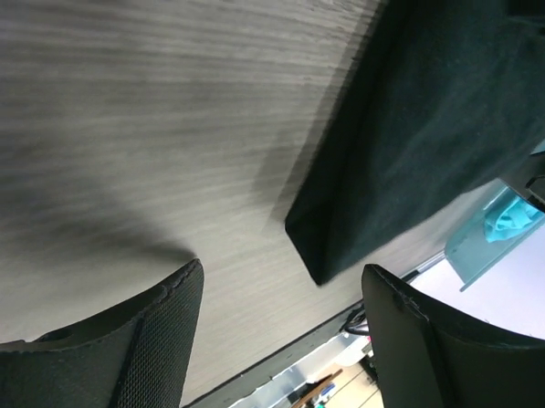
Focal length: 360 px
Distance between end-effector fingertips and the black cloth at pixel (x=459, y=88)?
~0.098 m
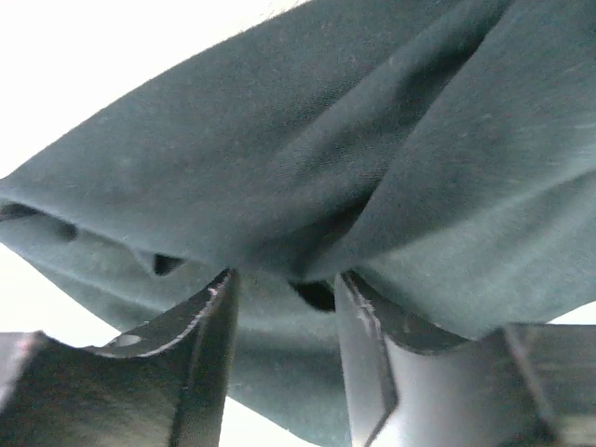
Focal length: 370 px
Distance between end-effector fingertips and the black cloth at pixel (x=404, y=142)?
~0.066 m
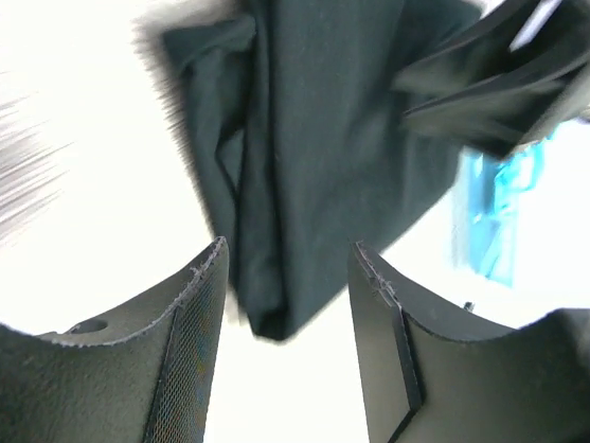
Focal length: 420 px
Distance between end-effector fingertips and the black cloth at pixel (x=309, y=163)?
~0.104 m
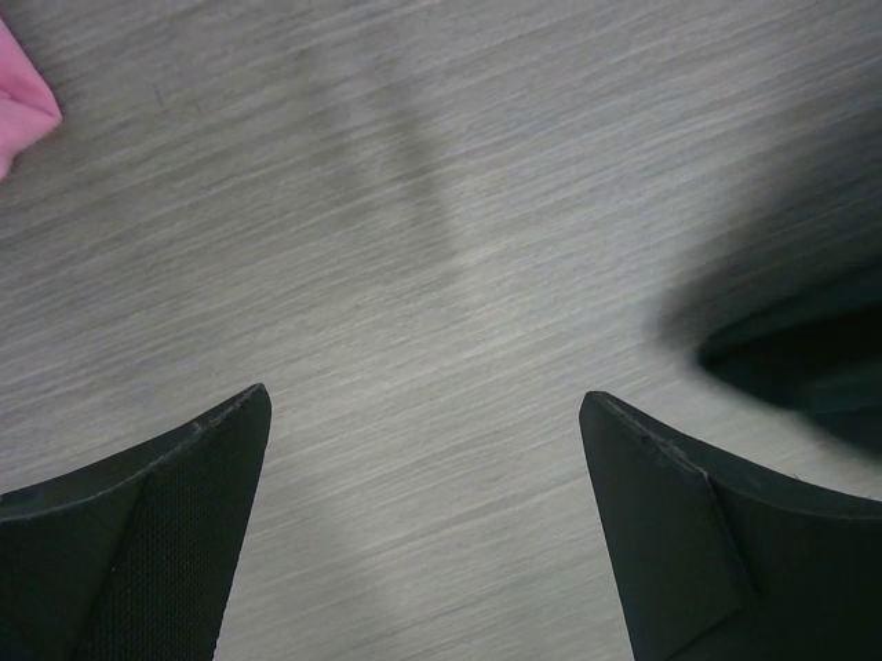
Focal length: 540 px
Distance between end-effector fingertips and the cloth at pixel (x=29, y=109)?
~0.203 m
